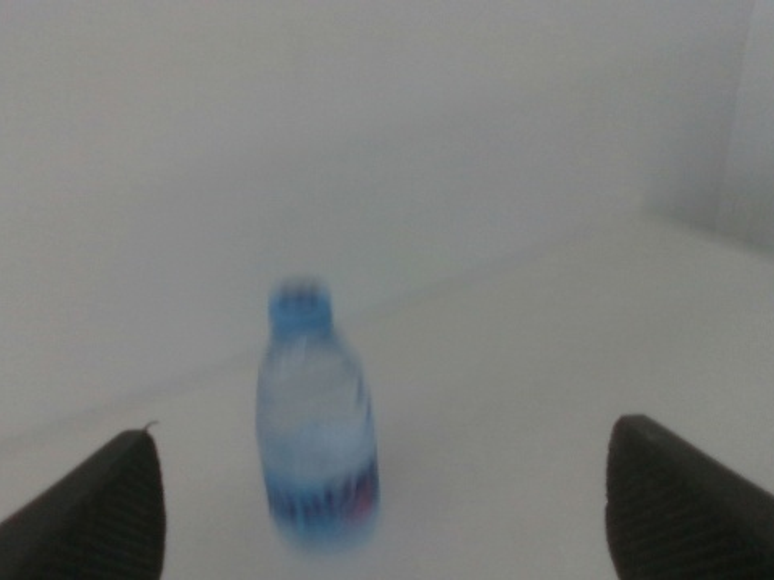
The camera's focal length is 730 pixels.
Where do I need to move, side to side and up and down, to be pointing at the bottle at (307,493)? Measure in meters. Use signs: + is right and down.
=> [-0.032, +0.165]
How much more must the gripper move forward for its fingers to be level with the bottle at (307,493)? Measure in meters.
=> 0.220
